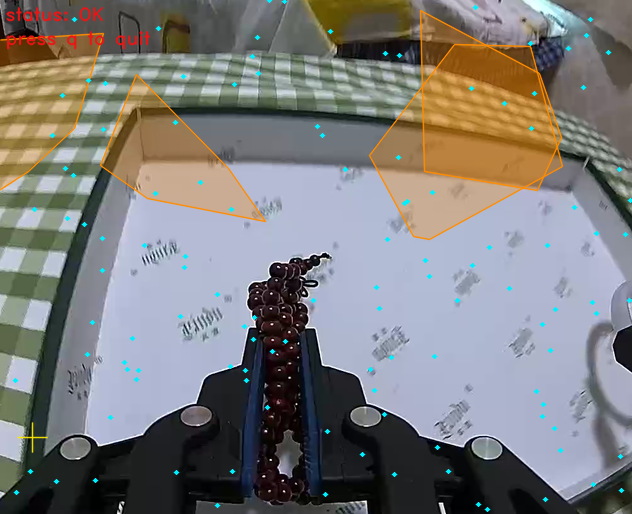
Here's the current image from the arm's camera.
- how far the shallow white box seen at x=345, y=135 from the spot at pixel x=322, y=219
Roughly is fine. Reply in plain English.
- The distance of the shallow white box seen at x=345, y=135 from the spot at pixel x=322, y=219 is about 57 mm.
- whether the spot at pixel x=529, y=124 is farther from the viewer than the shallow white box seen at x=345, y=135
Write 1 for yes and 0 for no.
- 1
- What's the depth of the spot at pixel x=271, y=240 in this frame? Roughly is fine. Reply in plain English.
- The photo places the spot at pixel x=271, y=240 at a depth of 184 mm.
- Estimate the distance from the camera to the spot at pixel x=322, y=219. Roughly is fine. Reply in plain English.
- Relative to the camera, the spot at pixel x=322, y=219 sits at a depth of 199 mm.
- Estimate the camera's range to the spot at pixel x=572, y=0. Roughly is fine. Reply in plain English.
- Judging by eye, the spot at pixel x=572, y=0 is 1003 mm from the camera.
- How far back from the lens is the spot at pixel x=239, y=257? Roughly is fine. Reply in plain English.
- The spot at pixel x=239, y=257 appears at a camera distance of 174 mm.
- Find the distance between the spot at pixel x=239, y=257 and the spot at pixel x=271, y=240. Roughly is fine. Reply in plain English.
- The spot at pixel x=239, y=257 and the spot at pixel x=271, y=240 sit about 18 mm from each other.
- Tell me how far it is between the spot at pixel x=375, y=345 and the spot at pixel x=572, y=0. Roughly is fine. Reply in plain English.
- The distance from the spot at pixel x=375, y=345 to the spot at pixel x=572, y=0 is 1633 mm.
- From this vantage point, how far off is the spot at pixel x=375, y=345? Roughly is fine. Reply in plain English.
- The range from the camera to the spot at pixel x=375, y=345 is 157 mm.
